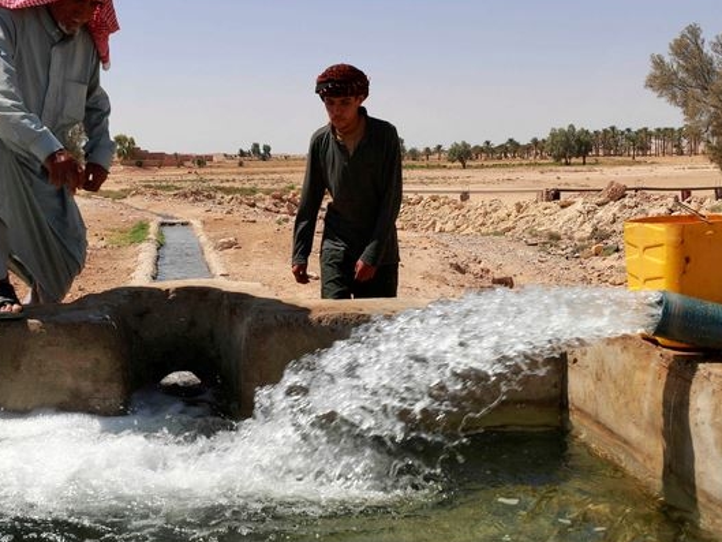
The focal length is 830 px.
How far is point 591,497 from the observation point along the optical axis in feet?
10.2

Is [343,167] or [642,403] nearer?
[642,403]

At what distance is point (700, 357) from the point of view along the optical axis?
3048 mm

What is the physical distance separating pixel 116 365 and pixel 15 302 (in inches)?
19.9

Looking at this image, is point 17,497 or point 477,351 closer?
point 17,497

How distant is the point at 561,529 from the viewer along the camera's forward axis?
114 inches

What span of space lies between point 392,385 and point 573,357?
806 mm

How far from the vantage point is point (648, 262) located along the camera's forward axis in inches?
127

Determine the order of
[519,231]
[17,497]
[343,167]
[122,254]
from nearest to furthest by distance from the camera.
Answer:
[17,497] → [343,167] → [122,254] → [519,231]

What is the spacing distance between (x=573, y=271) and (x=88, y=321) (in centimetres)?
1189

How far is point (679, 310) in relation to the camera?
2.90m

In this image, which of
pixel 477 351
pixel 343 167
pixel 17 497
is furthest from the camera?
pixel 343 167

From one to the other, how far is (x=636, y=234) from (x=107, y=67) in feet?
8.33

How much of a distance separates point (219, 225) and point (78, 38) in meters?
12.1

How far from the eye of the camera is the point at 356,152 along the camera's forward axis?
417cm

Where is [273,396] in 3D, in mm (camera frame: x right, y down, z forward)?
(-374, 536, 3555)

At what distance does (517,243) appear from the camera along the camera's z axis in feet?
62.9

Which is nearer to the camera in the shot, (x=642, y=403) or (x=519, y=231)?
(x=642, y=403)

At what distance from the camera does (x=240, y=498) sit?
2.96 m

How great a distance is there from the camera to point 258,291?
13.5 ft

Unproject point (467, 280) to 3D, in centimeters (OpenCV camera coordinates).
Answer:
(135, 12, 1083)

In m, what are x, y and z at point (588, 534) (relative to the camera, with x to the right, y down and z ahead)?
(0.75, 0.87, 2.85)

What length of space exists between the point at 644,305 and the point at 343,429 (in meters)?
1.26
